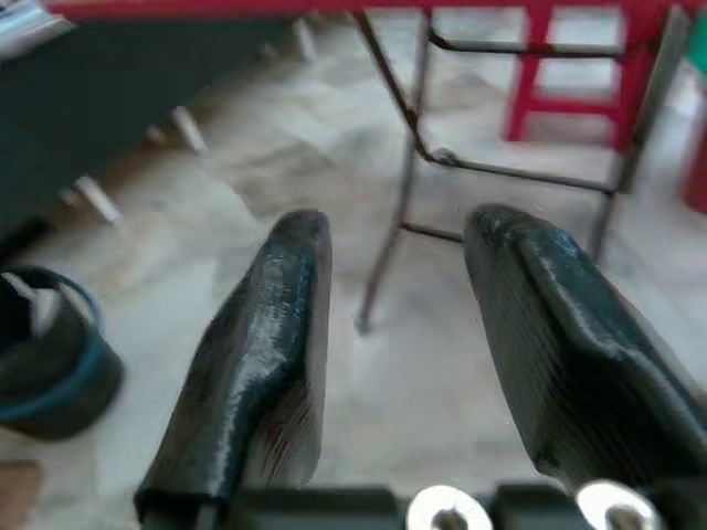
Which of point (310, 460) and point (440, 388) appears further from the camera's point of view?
point (440, 388)

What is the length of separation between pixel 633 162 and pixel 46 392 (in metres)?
1.104

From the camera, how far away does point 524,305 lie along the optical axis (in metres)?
0.068

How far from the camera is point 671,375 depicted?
65mm

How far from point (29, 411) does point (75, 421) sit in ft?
0.317

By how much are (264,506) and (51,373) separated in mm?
982

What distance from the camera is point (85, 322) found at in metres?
0.914

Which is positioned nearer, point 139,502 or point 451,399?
point 139,502

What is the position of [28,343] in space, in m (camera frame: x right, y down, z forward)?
(-0.597, 0.154, 0.814)

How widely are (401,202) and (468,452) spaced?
482mm

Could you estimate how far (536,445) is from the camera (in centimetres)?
7.3

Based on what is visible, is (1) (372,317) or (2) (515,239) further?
(1) (372,317)

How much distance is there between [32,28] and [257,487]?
4.133 ft

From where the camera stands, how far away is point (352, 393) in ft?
2.934

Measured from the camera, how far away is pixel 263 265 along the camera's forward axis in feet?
0.225

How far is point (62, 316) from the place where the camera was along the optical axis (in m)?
0.873

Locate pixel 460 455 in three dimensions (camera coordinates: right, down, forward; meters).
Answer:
(0.191, 0.348, 0.791)

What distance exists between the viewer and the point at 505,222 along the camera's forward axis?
80mm

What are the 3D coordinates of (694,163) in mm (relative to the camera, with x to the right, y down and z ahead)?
(746, -211, 967)

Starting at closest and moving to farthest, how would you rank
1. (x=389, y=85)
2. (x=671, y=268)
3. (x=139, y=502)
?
(x=139, y=502) < (x=389, y=85) < (x=671, y=268)

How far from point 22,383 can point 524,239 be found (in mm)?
1002

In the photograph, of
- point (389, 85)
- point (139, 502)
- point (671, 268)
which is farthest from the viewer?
point (671, 268)

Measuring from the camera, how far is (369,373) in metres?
0.914
